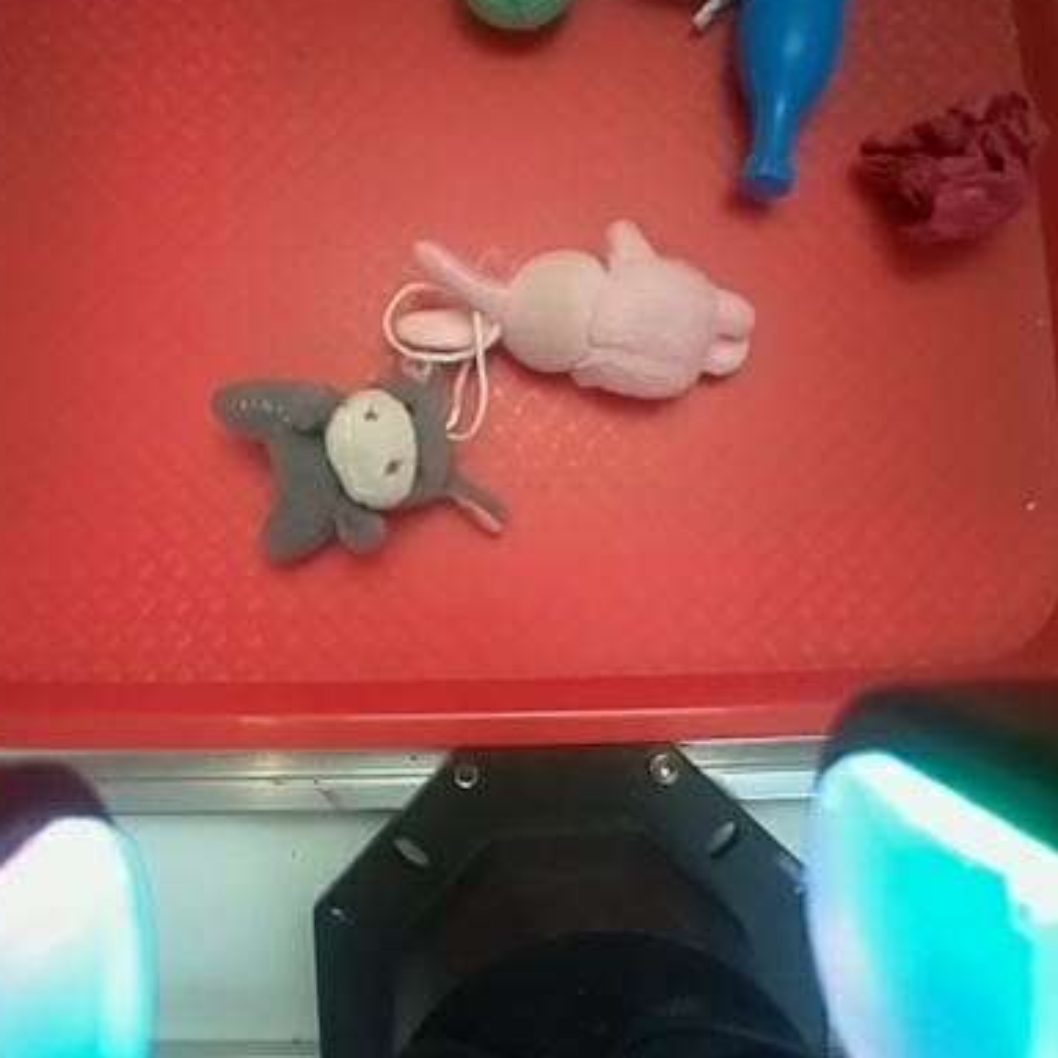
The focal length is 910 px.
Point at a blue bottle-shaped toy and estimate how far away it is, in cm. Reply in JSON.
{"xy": [789, 17], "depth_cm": 28.1}
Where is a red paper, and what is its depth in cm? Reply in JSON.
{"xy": [949, 166], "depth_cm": 26.7}
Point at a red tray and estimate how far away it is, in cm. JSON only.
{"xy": [97, 133], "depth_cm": 29.6}
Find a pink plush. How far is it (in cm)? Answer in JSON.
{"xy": [618, 315], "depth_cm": 26.1}
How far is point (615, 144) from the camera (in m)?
0.302
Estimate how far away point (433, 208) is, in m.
0.298
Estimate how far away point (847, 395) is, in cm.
29.8
